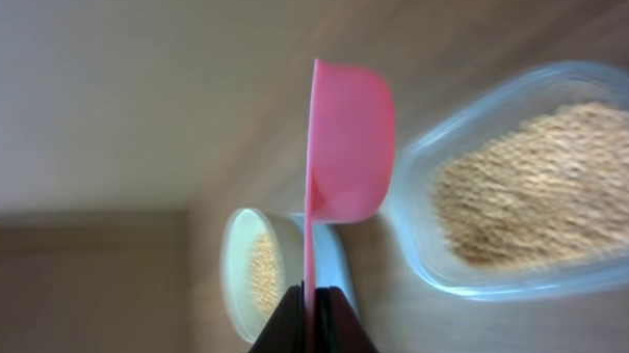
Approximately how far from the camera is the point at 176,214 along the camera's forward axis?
115.5 cm

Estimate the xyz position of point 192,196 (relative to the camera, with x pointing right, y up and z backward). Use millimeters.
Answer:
(-383, -64, -1062)

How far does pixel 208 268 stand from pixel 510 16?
2.898 ft

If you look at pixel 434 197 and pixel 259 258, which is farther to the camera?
pixel 259 258

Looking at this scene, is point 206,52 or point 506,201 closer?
point 506,201

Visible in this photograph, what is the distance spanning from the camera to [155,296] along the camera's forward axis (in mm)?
1041

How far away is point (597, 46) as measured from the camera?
222 mm

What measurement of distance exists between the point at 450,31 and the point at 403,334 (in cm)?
30.6

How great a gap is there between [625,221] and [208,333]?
94.5 centimetres

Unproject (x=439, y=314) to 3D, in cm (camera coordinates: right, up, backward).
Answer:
(11.7, -13.0, -31.4)

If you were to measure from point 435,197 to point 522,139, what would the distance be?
0.241ft

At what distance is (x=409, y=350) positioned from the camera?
34.1 centimetres

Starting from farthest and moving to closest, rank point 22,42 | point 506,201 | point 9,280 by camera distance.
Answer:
point 9,280
point 22,42
point 506,201

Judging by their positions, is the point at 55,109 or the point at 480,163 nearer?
the point at 480,163

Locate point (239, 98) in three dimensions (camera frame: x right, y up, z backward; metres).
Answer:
(-0.142, 0.149, -0.642)

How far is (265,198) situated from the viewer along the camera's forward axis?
0.637 metres

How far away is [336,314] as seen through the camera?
73 millimetres

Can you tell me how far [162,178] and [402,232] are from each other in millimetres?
743

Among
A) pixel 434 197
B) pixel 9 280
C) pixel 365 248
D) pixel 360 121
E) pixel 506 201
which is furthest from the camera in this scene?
pixel 9 280

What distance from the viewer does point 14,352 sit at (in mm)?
853

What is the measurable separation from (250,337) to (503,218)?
0.338 metres

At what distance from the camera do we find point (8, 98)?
527 mm

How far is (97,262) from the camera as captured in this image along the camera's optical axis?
100.2cm
